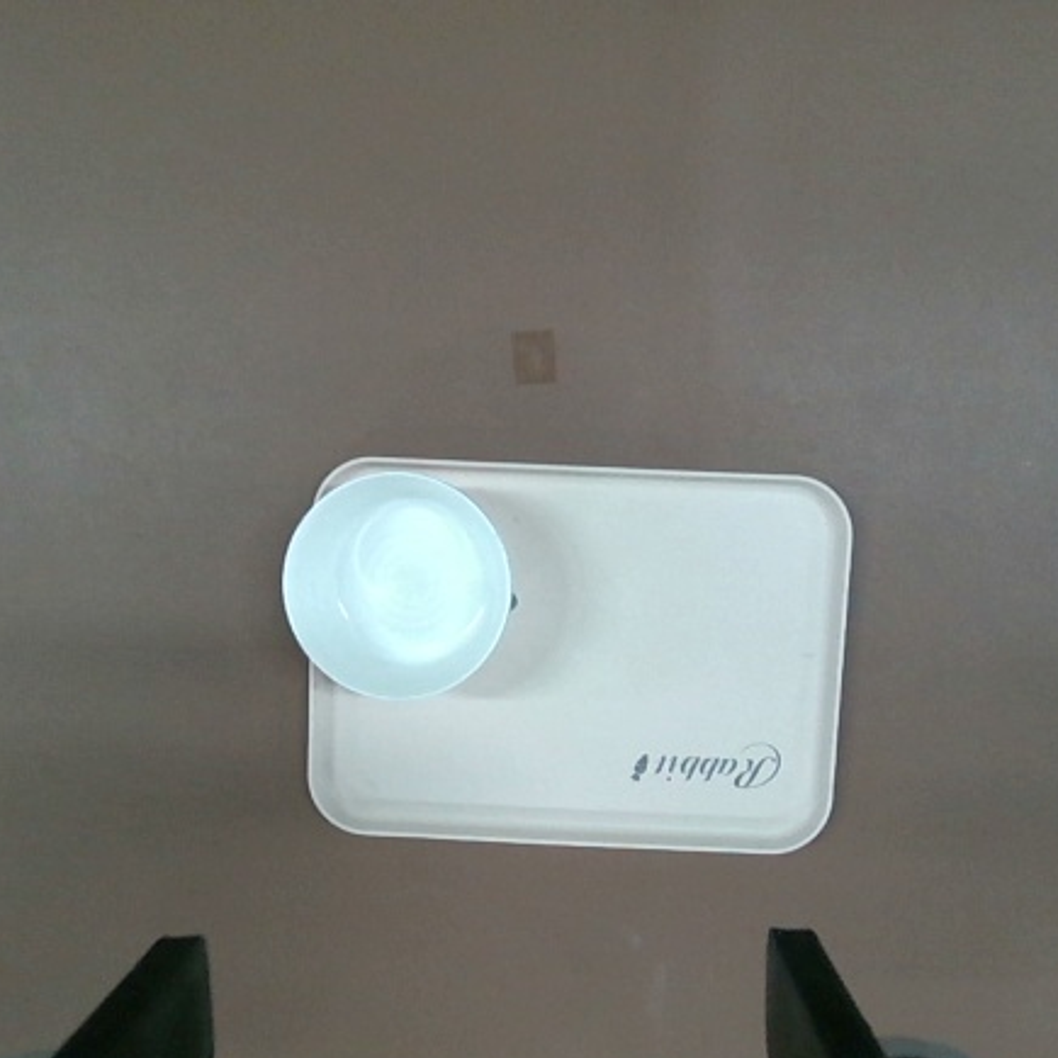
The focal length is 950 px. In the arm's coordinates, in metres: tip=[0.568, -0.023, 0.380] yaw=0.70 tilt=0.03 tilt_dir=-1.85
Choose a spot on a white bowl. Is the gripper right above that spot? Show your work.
White bowl: at (395, 582)
Where the gripper would land: (554, 630)
Gap right in the picture ≈ -0.088 m
Gap up in the picture ≈ 0.031 m
Picture right, in the arm's axes = (cos(yaw), sin(yaw)) = (cos(0.70), sin(0.70)) = (0.765, 0.644)
Picture up, in the arm's axes = (-sin(yaw), cos(yaw)) = (-0.644, 0.765)
Move = gap right × picture right + gap up × picture up = -0.088 × (0.765, 0.644) + 0.031 × (-0.644, 0.765) = (-0.087, -0.033) m
Target = tip + move = (0.568, -0.023) + (-0.087, -0.033) = (0.481, -0.056) m
Distance to move = √((-0.087)² + (-0.033)²) = 0.093 m
Lined up (within 0.02 m)? 0.093 ≥ 0.02, so no
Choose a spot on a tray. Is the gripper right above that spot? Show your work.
Tray: at (650, 706)
Where the gripper would land: (554, 630)
Gap right in the picture ≈ 0.056 m
Gap up in the picture ≈ -0.046 m
Picture right, in the arm's axes = (cos(yaw), sin(yaw)) = (cos(0.70), sin(0.70)) = (0.765, 0.644)
Picture up, in the arm's axes = (-sin(yaw), cos(yaw)) = (-0.644, 0.765)
Move = gap right × picture right + gap up × picture up = 0.056 × (0.765, 0.644) + (-0.046) × (-0.644, 0.765) = (0.072, 0.001) m
Target = tip + move = (0.568, -0.023) + (0.072, 0.001) = (0.640, -0.022) m
Distance to move = √(0.072² + 0.001²) = 0.072 m
Lined up (within 0.02 m)? 0.072 ≥ 0.02, so no
